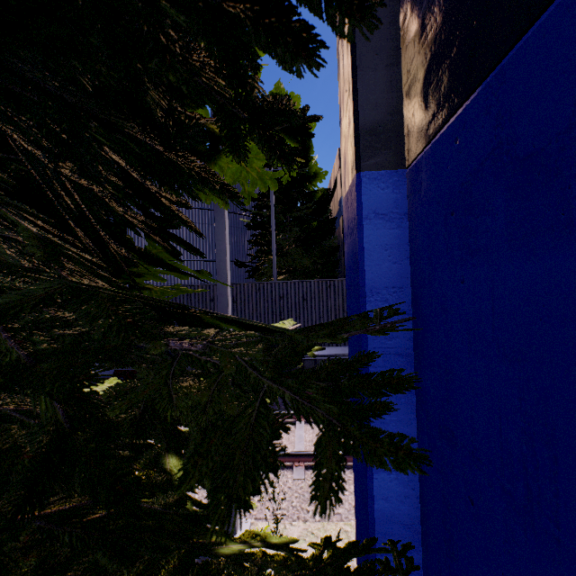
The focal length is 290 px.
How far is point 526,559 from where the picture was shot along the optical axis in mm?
1487

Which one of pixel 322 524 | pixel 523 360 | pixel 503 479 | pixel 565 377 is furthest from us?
pixel 322 524

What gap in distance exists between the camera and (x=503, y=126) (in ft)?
5.03

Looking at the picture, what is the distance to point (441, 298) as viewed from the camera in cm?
228

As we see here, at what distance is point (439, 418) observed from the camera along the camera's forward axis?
2.39 m

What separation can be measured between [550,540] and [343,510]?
455 centimetres

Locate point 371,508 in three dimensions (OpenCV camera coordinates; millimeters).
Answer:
(847, 2238, 2930)

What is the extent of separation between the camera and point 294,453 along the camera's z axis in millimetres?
6152

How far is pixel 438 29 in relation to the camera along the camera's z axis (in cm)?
216

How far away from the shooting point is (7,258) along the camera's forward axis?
4.42ft

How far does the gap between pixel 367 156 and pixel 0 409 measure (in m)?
3.89

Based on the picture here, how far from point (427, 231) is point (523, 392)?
1.45m

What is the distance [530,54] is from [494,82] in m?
0.25

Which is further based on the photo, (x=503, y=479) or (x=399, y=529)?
(x=399, y=529)

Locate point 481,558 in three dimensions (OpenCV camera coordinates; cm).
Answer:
(126, 176, 187)

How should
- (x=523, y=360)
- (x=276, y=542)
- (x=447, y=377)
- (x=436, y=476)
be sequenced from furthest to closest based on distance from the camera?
(x=276, y=542) → (x=436, y=476) → (x=447, y=377) → (x=523, y=360)

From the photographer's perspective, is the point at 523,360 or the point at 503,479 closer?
the point at 523,360

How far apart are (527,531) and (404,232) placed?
7.57 feet

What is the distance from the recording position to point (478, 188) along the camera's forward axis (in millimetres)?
1766

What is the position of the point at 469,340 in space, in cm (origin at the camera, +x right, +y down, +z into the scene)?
(121, 35, 192)

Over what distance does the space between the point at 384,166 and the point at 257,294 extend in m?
7.83

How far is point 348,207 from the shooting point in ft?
11.3

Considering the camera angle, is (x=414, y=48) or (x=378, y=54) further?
(x=378, y=54)
